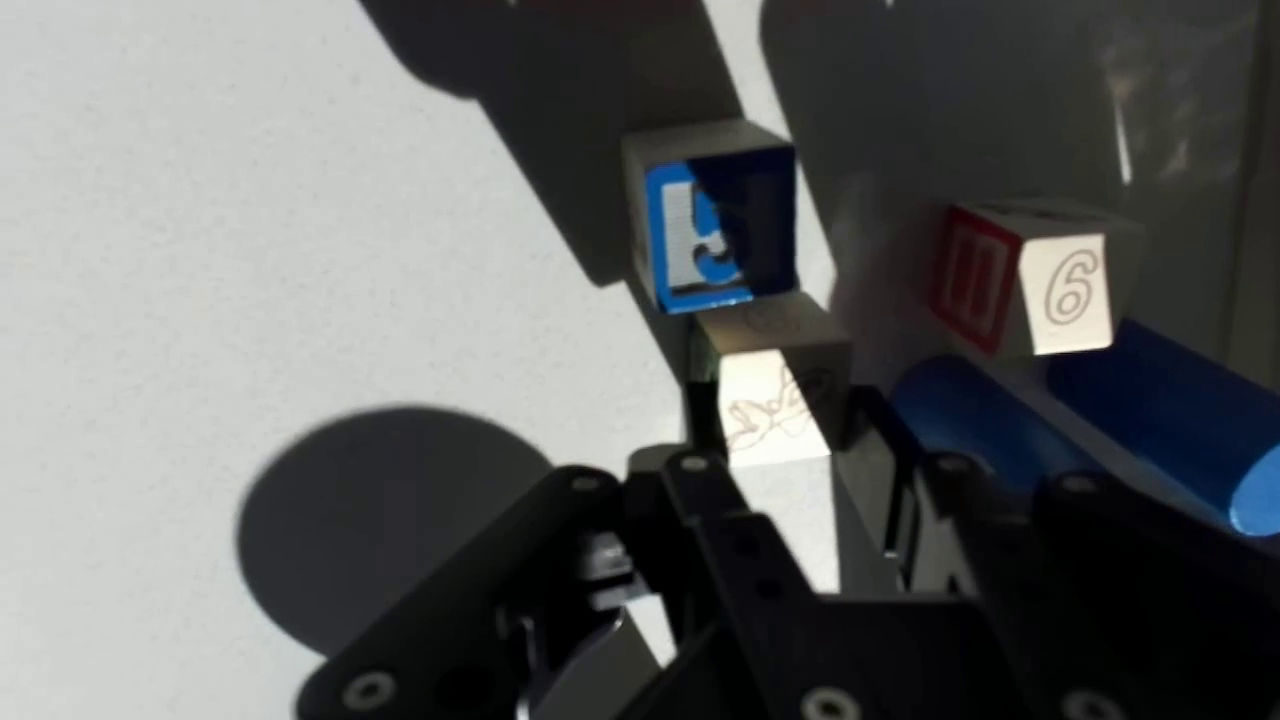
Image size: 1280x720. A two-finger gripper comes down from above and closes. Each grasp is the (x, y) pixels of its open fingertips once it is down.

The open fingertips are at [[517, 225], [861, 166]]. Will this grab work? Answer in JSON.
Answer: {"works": true}

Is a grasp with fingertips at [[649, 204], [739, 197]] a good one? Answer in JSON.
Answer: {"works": false, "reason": "too_narrow"}

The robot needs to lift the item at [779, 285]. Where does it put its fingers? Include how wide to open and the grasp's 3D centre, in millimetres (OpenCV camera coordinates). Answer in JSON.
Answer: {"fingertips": [[576, 222], [809, 179]], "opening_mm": 52, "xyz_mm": [11, -35, 159]}

